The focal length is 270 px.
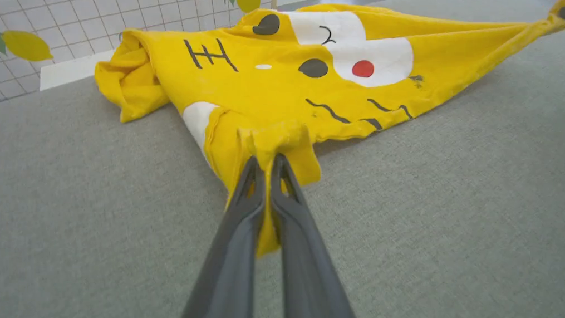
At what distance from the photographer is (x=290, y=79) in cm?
26.9

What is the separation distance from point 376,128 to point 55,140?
10.54 inches

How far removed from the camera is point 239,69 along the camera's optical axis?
264mm

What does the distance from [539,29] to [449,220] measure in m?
0.21

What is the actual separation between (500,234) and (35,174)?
13.03 inches

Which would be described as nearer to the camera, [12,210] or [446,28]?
[12,210]

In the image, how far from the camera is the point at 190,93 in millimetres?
213

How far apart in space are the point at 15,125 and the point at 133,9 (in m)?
0.56

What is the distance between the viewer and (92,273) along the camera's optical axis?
15.0cm

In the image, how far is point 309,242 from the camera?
69 mm

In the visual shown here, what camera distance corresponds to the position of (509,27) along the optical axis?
261mm

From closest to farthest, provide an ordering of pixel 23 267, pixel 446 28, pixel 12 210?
1. pixel 23 267
2. pixel 12 210
3. pixel 446 28

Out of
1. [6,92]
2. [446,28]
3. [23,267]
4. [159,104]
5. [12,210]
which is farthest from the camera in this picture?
[6,92]

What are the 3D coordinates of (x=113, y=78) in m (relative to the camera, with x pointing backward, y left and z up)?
(-0.225, 0.150, 0.072)

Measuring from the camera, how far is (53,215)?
168 mm

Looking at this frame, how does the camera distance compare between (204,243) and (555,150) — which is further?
(555,150)

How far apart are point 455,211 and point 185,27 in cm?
79.1

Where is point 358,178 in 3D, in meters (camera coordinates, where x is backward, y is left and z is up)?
(-0.202, -0.054, -0.014)

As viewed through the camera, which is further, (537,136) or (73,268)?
(537,136)

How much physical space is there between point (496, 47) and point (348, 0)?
115.0 cm

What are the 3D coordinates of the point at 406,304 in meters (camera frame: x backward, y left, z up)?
(-0.158, -0.068, -0.080)

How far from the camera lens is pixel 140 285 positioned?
0.15m

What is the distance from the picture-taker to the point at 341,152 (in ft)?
0.71
